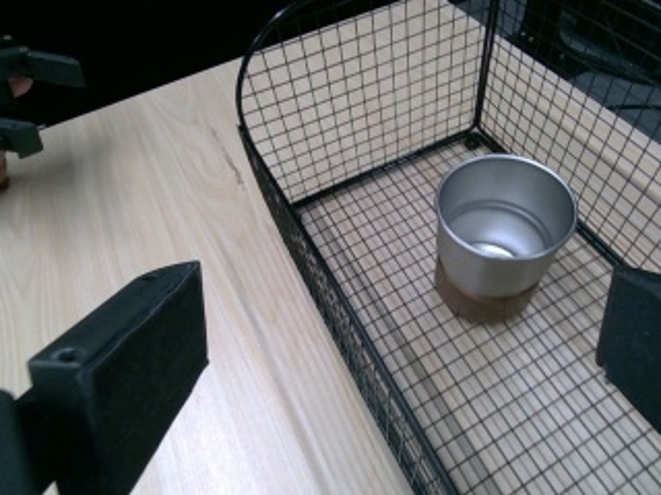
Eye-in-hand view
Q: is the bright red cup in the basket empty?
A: the cup in the basket is silver, not red, and it looks empty.
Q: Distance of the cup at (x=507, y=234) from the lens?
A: 310 millimeters
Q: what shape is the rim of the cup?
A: round, like a circle
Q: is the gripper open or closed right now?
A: it's open
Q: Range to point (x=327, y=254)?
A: 356 millimeters
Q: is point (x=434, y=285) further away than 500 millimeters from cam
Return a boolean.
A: false
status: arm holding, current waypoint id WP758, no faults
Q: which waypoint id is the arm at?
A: the arm is at waypoint WP758.
